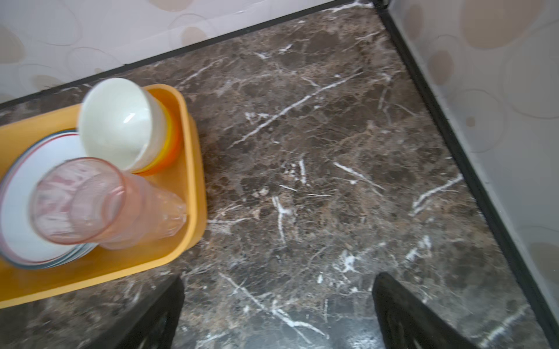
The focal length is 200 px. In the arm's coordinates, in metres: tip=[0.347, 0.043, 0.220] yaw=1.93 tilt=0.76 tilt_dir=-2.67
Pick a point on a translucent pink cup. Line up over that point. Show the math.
Translucent pink cup: at (92, 202)
Spot straight below the gripper: (292, 250)
Error right in the picture ~ -0.208 m
Error up in the picture ~ 0.052 m
Picture right, in the arm's axes = (cos(yaw), sin(yaw)) = (cos(1.93), sin(1.93)) = (-0.352, 0.936)
Picture up, in the arm's axes = (-sin(yaw), cos(yaw)) = (-0.936, -0.352)
Move = error right * picture right + error up * picture up = -0.208 * (-0.352, 0.936) + 0.052 * (-0.936, -0.352) = (0.025, -0.213) m
Goal = tip + move = (0.347, 0.043) + (0.025, -0.213) = (0.372, -0.170) m
Length of the move = sqrt(0.025**2 + (-0.213)**2) = 0.214 m
Already lined up (within 0.02 m)? 0.214 >= 0.02, so no
